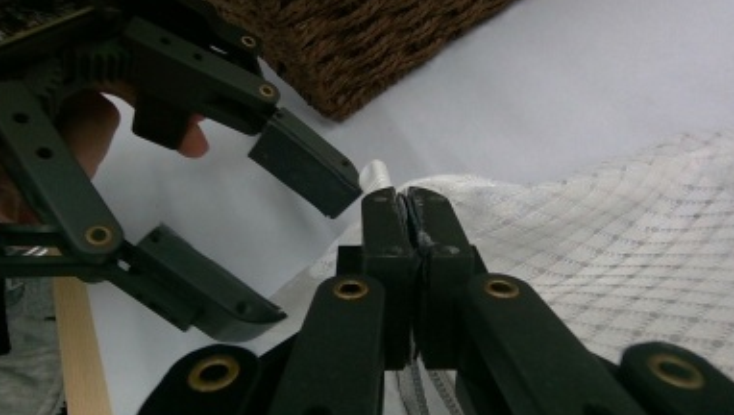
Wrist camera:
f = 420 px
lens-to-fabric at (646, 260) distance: 0.155 m.
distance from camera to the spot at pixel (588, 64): 0.203 m.
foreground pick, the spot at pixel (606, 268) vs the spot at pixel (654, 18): The spot at pixel (606, 268).
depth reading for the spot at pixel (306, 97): 0.232 m.
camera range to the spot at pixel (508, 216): 0.169 m.
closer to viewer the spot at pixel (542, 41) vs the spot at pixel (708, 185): The spot at pixel (708, 185).
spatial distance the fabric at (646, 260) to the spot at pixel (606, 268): 0.015 m.
